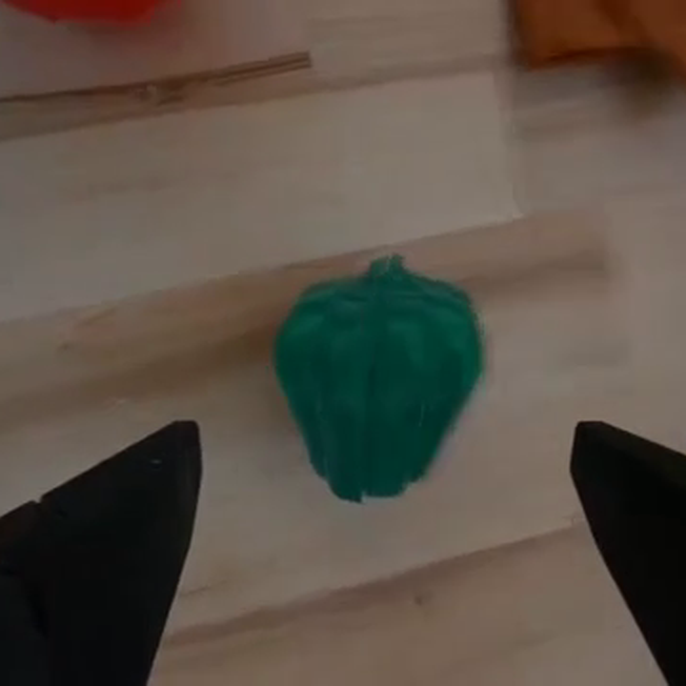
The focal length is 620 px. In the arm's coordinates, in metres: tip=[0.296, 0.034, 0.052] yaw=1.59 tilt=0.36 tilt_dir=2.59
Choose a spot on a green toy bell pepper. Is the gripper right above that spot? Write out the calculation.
Green toy bell pepper: pixel (378, 378)
Where the gripper would land: (355, 430)
Gap right in the picture ≈ 0.004 m
Gap up in the picture ≈ 0.012 m
Picture right, in the arm's axes = (cos(yaw), sin(yaw)) = (cos(1.59), sin(1.59)) = (-0.019, 1.000)
Picture up, in the arm's axes = (-sin(yaw), cos(yaw)) = (-1.000, -0.019)
Move = gap right × picture right + gap up × picture up = 0.004 × (-0.019, 1.000) + 0.012 × (-1.000, -0.019) = (-0.012, 0.004) m
Goal = tip + move = (0.296, 0.034) + (-0.012, 0.004) = (0.284, 0.038) m
Length of the move = √((-0.012)² + 0.004²) = 0.013 m
Lined up (within 0.02 m)? 0.013 < 0.02, so yes
